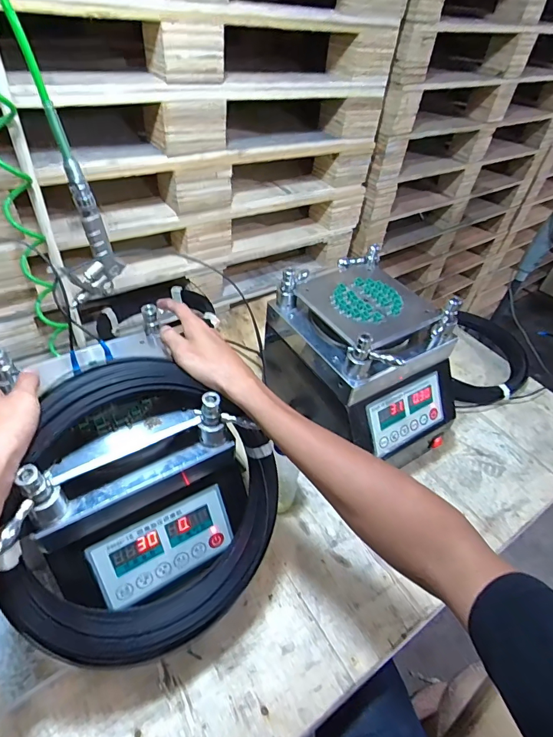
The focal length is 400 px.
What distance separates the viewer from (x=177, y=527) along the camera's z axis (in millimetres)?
468

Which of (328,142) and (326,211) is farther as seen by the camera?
(326,211)

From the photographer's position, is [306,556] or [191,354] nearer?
[191,354]

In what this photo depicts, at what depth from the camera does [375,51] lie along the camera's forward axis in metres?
0.906

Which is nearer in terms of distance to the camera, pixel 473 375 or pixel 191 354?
pixel 191 354

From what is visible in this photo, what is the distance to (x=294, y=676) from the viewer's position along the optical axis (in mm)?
506

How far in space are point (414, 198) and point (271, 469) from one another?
114.2 centimetres

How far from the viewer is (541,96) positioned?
58.45 inches

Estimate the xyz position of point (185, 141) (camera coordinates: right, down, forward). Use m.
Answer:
(-0.185, -0.461, 0.821)

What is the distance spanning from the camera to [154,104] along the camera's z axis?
76.6cm

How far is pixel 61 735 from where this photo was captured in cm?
45.1

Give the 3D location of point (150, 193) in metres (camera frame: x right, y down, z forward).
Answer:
(-0.315, -0.438, 1.009)

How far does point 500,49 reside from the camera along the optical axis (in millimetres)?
1168

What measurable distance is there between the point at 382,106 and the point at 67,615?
1216mm

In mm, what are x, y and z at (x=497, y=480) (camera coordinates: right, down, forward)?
(402, 203, 735)

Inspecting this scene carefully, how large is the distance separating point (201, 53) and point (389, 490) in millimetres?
815

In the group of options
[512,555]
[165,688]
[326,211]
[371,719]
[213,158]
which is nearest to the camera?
[165,688]

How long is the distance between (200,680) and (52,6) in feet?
3.116

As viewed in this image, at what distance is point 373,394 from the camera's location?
0.583 metres

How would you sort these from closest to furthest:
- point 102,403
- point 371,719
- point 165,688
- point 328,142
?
point 102,403
point 165,688
point 371,719
point 328,142

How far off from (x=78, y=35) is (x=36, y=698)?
1.208 m

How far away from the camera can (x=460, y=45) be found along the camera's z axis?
121.3 centimetres

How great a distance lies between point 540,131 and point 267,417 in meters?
1.768
